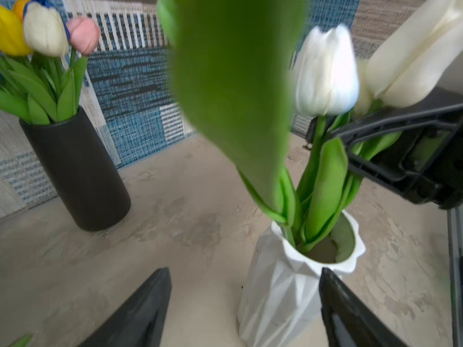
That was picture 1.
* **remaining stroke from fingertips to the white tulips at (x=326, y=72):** 0.040 m
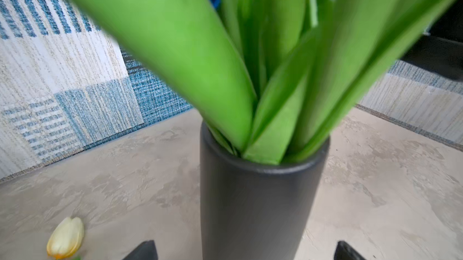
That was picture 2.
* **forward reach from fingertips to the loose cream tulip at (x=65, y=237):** 0.099 m
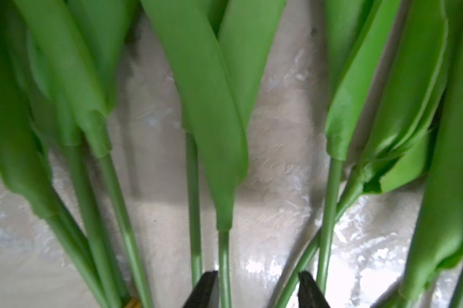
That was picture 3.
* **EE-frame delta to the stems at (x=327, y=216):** right: 0.031 m; up: 0.014 m; forward: 0.020 m
